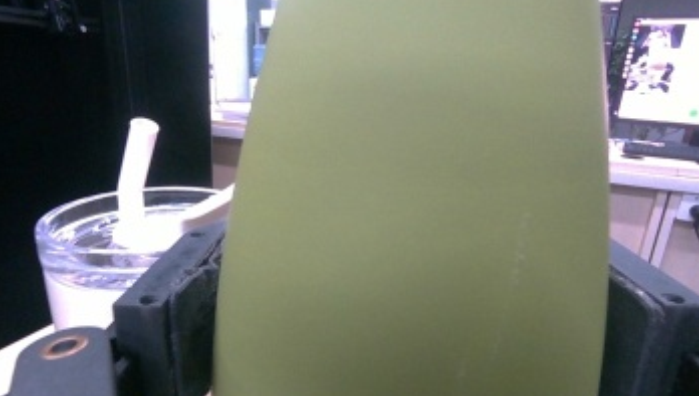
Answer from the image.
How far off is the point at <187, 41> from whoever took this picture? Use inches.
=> It's about 50.7 in away.
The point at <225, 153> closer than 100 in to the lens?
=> Yes.
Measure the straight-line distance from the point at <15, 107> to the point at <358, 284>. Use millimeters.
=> approx 1421 mm
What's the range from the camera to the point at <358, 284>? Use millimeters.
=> Looks like 56 mm.
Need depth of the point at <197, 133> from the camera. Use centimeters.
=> It's about 132.6 cm away.
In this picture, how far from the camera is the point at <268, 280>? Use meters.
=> I'd estimate 0.061 m.
